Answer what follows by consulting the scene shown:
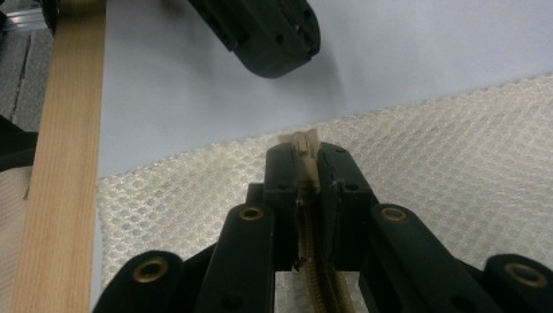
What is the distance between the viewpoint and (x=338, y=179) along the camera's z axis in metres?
0.071

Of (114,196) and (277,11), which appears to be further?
(114,196)

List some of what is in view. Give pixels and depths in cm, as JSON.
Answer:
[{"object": "tan zipper tape", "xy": [304, 140], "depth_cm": 10.1}]

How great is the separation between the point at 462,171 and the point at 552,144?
0.112ft

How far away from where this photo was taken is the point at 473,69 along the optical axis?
5.14 inches

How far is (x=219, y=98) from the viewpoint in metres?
0.137

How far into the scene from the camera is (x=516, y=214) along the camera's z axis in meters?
0.104

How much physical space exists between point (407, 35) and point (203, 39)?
4.01 inches

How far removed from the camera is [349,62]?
138 millimetres

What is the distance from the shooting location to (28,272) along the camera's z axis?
0.436 ft

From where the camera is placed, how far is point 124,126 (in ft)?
0.446

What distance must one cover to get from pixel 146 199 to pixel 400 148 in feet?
0.348

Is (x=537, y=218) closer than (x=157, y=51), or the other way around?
(x=537, y=218)

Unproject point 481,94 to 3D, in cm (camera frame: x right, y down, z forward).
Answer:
(8.8, -2.7, 12.5)

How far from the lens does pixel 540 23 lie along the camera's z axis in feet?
0.445

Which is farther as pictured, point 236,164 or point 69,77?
point 69,77

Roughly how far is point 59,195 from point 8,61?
123.2cm

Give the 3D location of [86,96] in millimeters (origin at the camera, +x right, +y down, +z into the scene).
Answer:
(-110, -35, 168)
